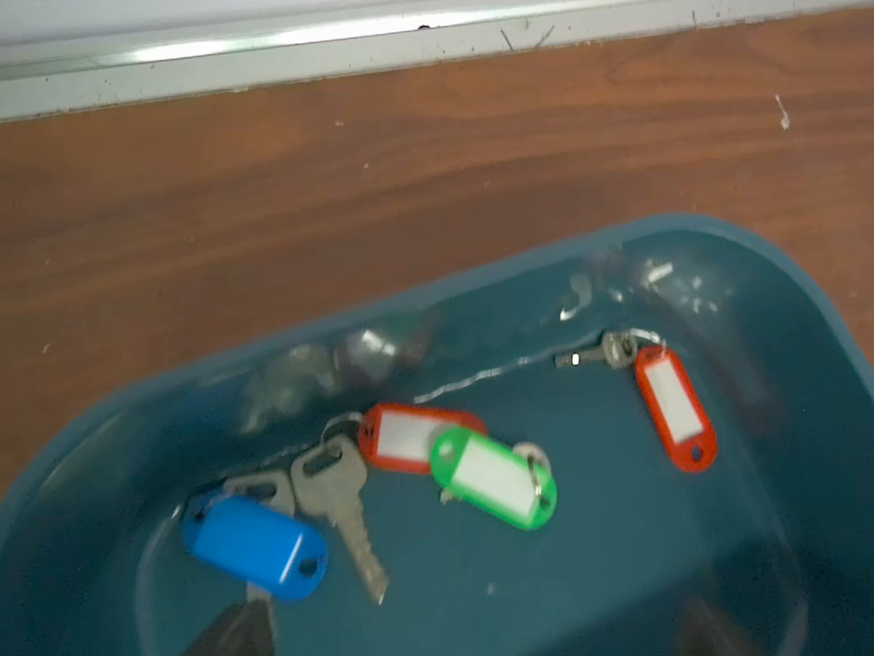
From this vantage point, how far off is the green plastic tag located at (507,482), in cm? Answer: about 19.7cm
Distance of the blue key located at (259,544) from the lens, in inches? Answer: about 7.1in
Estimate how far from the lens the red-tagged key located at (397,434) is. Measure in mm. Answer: about 201mm
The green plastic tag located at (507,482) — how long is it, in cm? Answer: about 4.9cm
